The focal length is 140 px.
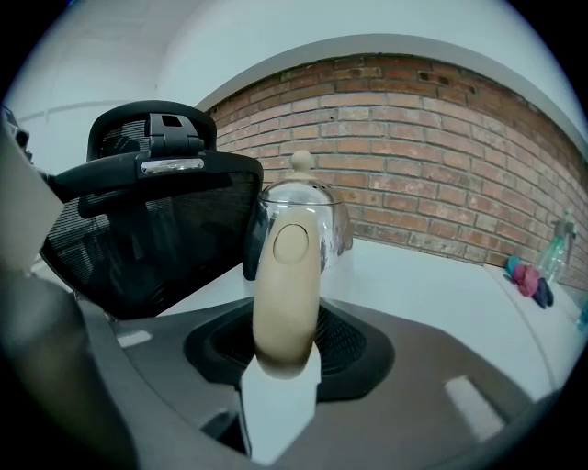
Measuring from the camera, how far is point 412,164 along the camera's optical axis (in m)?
0.35

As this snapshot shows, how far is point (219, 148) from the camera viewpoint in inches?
29.29

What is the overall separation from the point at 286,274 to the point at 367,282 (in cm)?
28.4

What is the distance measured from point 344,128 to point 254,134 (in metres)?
0.42

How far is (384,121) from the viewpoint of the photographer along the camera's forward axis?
1.133 ft

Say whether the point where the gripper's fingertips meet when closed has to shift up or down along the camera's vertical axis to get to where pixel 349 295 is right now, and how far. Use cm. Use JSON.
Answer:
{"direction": "down", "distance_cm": 8.2}

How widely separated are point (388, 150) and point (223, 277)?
24.05 inches

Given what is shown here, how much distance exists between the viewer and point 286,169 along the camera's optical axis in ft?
1.88

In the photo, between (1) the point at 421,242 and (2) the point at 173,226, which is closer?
(2) the point at 173,226

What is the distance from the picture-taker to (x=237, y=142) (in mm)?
662

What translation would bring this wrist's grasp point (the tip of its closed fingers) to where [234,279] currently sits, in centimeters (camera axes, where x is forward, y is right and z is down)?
(18.6, -12.5, 6.3)

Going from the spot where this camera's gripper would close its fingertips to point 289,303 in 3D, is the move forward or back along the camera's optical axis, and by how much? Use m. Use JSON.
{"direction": "back", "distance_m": 0.029}

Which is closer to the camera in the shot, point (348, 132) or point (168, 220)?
point (168, 220)

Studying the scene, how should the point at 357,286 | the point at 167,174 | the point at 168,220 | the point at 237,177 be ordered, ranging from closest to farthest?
the point at 167,174 < the point at 168,220 < the point at 357,286 < the point at 237,177

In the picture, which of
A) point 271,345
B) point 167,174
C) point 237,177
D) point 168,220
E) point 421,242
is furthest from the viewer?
point 421,242

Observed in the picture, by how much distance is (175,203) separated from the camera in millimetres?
211

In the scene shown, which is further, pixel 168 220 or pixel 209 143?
pixel 209 143

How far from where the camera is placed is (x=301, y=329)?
72 mm

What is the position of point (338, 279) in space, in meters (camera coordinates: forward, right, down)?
(0.302, 0.105, 0.118)

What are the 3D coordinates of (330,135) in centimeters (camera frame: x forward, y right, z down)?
(44.8, 13.7, -34.3)

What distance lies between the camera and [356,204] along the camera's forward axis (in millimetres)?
479

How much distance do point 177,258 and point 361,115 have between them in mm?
687

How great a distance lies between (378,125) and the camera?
14.13 inches

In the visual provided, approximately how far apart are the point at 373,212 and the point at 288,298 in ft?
1.59

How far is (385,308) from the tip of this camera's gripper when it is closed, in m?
0.23

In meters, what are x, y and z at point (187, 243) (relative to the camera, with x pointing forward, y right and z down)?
(0.268, -0.236, 0.034)

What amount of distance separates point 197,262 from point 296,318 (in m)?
0.34
